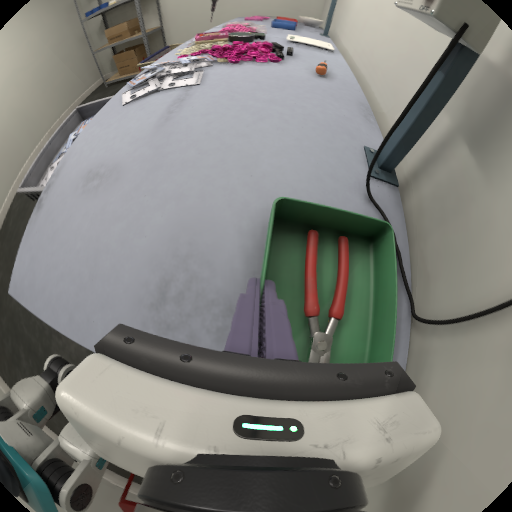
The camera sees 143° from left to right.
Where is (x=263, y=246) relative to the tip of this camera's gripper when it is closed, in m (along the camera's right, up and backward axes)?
(0.005, 0.046, -0.039)

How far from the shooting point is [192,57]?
418 millimetres

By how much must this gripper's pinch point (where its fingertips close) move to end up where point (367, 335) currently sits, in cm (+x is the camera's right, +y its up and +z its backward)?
(13.2, -6.3, -0.8)

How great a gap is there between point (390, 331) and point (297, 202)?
0.569ft

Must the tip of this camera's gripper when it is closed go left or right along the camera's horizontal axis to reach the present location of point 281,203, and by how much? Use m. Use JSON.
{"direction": "right", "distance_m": 0.024}

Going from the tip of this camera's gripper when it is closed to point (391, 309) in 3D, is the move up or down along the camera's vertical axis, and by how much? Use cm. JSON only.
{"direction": "down", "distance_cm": 2.4}

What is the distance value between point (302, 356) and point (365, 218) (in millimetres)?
172

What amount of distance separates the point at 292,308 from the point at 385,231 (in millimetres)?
150

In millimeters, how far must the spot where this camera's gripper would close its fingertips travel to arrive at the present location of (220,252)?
69

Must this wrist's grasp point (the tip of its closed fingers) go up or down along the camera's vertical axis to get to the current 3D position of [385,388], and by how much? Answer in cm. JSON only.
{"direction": "down", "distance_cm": 1.6}

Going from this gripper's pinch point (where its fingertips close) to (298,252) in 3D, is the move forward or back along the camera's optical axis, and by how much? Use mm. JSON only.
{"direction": "forward", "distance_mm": 36}

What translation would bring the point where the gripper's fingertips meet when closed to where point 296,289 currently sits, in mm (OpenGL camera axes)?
(42, -4, -22)

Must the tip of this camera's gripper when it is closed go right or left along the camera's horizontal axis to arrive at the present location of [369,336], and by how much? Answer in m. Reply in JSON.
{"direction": "right", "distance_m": 0.135}

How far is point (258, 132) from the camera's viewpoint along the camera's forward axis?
0.308 m

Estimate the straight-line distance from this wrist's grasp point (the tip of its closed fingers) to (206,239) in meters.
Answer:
0.092

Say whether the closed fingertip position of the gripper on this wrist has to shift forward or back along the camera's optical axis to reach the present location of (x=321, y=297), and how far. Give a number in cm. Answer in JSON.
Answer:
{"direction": "forward", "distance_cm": 2.1}

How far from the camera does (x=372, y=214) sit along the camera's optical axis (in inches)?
10.64

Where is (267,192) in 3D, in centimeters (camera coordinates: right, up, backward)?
(1.6, 8.6, -26.9)

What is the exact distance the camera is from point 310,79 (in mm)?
403

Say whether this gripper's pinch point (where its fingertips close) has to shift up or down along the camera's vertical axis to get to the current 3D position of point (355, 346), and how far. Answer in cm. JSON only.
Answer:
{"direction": "down", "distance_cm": 7.4}
